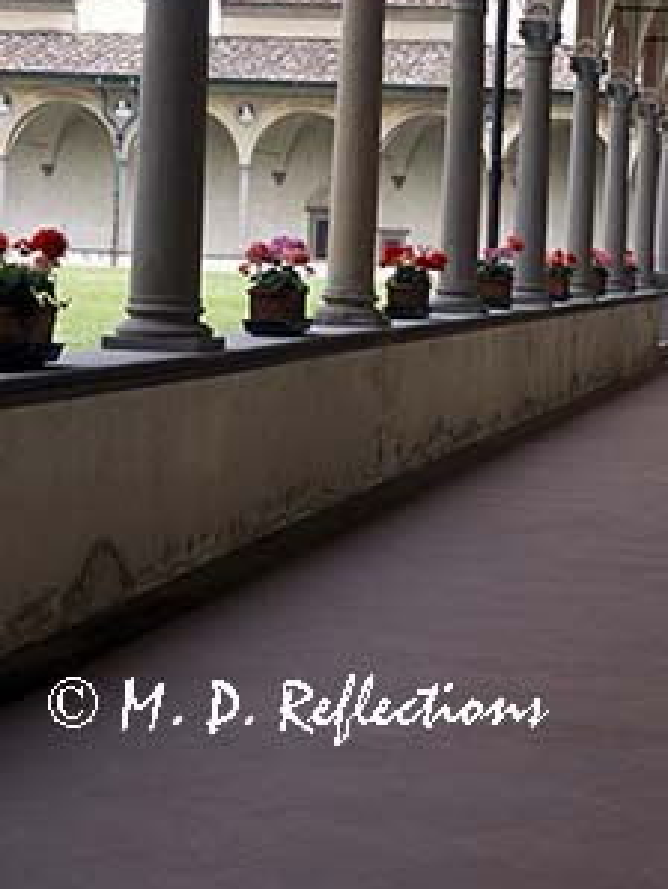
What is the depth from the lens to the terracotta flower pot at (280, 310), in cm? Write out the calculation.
Opposite edges: (243, 322), (309, 322)
True size across the line of sight ≈ 32.5 cm
Size in pixels = 309 - 243 = 66 px
Focal length ≈ 1900 px
Depth = focal length × true size / size in pixels = 1900 × 32.5 / 66 = 935.6 cm
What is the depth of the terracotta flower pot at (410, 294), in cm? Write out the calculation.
Opposite edges: (386, 297), (430, 297)
True size across the line of sight ≈ 28.6 cm
Size in pixels = 430 - 386 = 44 px
Depth = focal length × true size / size in pixels = 1900 × 28.6 / 44 = 1235.0 cm
